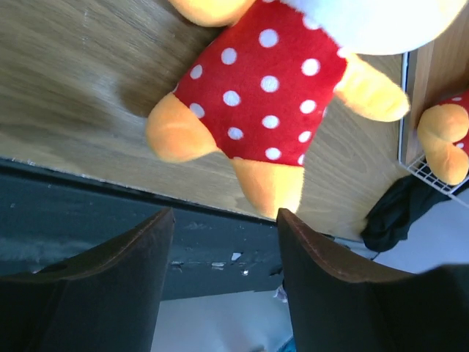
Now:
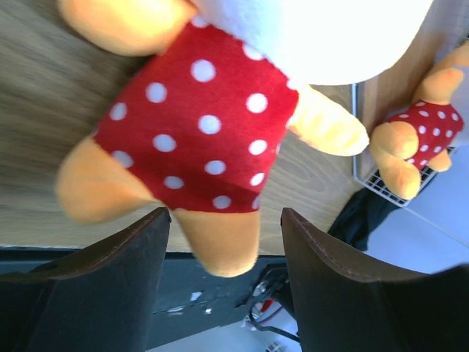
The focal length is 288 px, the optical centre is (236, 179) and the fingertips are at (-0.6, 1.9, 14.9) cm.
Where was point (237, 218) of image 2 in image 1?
[285, 169]
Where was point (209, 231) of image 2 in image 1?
[261, 177]
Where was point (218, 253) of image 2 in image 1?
[267, 196]
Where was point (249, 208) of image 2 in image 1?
[295, 162]
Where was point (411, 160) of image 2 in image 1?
[460, 145]
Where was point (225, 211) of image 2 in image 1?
[275, 162]
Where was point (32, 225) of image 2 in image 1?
[118, 165]
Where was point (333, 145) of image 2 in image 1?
[374, 111]
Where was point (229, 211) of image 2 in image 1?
[279, 162]
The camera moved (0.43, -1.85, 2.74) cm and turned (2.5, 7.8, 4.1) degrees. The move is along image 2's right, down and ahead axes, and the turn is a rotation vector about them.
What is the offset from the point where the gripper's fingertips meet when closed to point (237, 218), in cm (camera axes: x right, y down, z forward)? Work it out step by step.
Match in image 1: (285, 169)
Lens distortion: small
With the camera's turn undone = (285, 169) rotated by (-2.5, -7.8, -4.1) degrees = (245, 180)
Parallax in y = 180 − 218 = -38 px
Pixels from centre = 180 − 179 = 1 px
Depth = (focal length × move down − pixels from centre × move ahead) / parallax = (288 × (-1.85) − 1 × 2.74) / (-38) = (-532.8 − 2.74) / (-38) = -535.54 / (-38) = 14.1 cm
Right of the camera = (x − centre x) × depth / focal length = (237 − 236) × 14.1 / 288 = 0.0 cm
Down from the camera = (y − centre y) × depth / focal length = (218 − 179) × 14.1 / 288 = 1.9 cm
Offset = (right, down, depth) − fingertips = (0.0, 1.9, 14.1) − (-0.6, 1.9, 14.9) = (0.6, 0.0, -0.8) cm
Would the fingertips close on that exact spot? yes
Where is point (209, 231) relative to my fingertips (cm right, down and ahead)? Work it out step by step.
Match in image 1: (261, 177)
Lens distortion: small
With the camera's turn undone = (261, 177) rotated by (-2.5, -7.8, -4.1) degrees = (222, 189)
Parallax in y = 189 − 231 = -42 px
Pixels from centre = 189 − 179 = 10 px
Depth = (focal length × move down − pixels from centre × move ahead) / parallax = (288 × (-1.85) − 10 × 2.74) / (-42) = (-532.8 − 27.4) / (-42) = -560.2 / (-42) = 13.3 cm
Right of the camera = (x − centre x) × depth / focal length = (209 − 236) × 13.3 / 288 = -1.2 cm
Down from the camera = (y − centre y) × depth / focal length = (231 − 179) × 13.3 / 288 = 2.4 cm
Offset = (right, down, depth) − fingertips = (-1.2, 2.4, 13.3) − (-0.6, 1.9, 14.9) = (-0.6, 0.5, -1.6) cm
Would the fingertips close on that exact spot? yes
